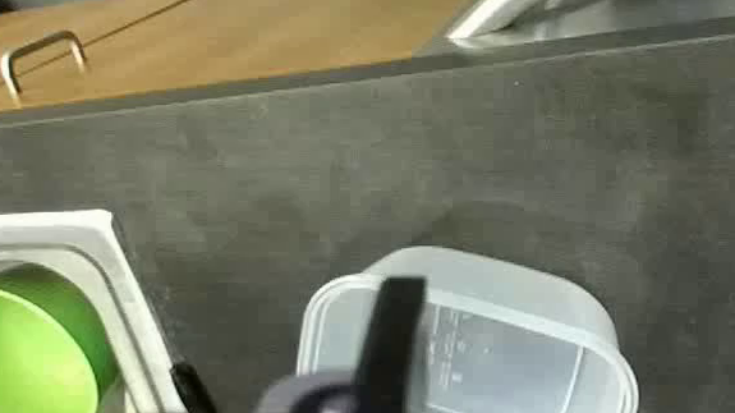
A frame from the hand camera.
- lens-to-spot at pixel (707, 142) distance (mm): 461
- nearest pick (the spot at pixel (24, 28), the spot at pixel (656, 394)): spot at pixel (656, 394)
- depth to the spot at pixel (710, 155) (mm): 464
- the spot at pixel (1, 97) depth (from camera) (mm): 874
